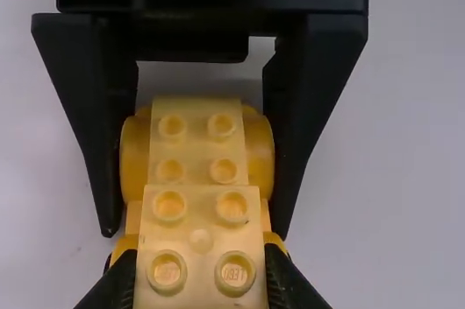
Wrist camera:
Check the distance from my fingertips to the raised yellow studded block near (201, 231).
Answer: approx. 0.014 meters
